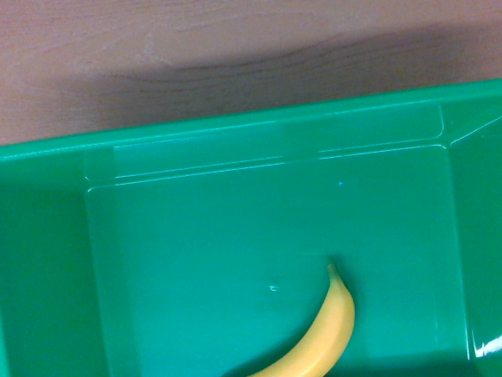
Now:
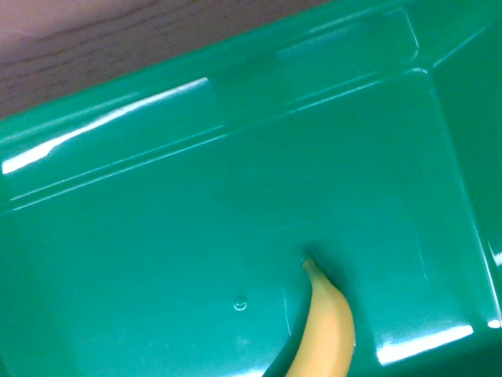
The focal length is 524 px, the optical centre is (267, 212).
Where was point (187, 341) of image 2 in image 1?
[230, 304]
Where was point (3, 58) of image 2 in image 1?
[150, 77]
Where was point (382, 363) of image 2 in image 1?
[369, 355]
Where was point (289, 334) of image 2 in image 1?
[305, 316]
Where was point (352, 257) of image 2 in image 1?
[364, 270]
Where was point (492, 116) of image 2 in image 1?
[481, 189]
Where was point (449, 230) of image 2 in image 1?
[440, 267]
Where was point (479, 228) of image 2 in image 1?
[462, 270]
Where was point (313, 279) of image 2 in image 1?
[332, 278]
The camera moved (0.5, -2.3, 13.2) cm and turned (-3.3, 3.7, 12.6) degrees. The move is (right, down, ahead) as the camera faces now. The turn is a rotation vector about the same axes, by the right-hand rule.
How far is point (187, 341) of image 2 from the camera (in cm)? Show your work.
In image 1: (230, 304)
Lens distortion: small
With the camera's turn undone = (230, 304) rotated by (3.3, -3.7, -12.6) degrees = (214, 283)
Disparity in y = 283 − 341 = -58 px
Pixels from centre = 283 − 212 = 71 px
Depth = (focal length × move down − pixels from centre × move ahead) ÷ disparity = (524 × (-2.3) − 71 × 13.2) ÷ (-58) = (-1205.2 − 937.2) ÷ (-58) = -2142.4 ÷ (-58) = 36.9 cm
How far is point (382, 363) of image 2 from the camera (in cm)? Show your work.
In image 1: (369, 355)
Lens distortion: small
With the camera's turn undone = (369, 355) rotated by (3.3, -3.7, -12.6) degrees = (358, 301)
Disparity in y = 301 − 363 = -62 px
Pixels from centre = 301 − 212 = 89 px
Depth = (focal length × move down − pixels from centre × move ahead) ÷ disparity = (524 × (-2.3) − 89 × 13.2) ÷ (-62) = (-1205.2 − 1174.8) ÷ (-62) = -2380 ÷ (-62) = 38.4 cm
